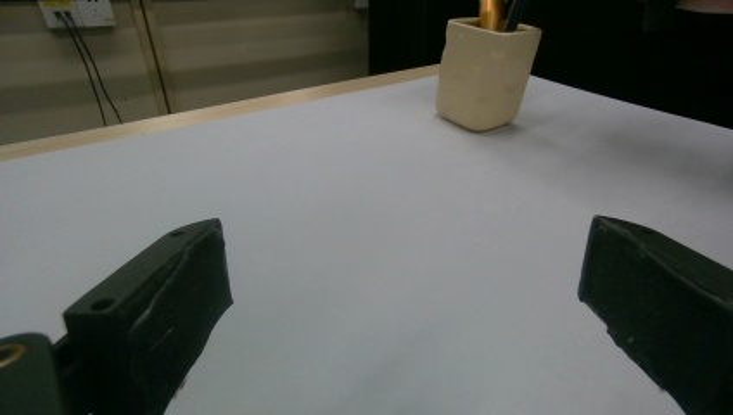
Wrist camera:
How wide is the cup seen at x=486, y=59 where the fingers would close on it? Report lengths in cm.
9.8cm
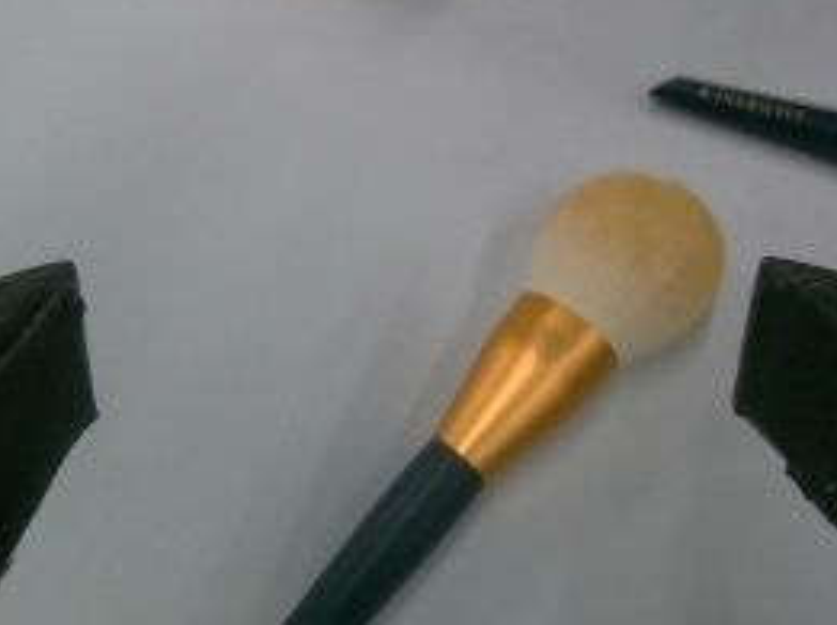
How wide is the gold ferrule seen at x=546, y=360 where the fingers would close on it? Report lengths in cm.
2.5cm
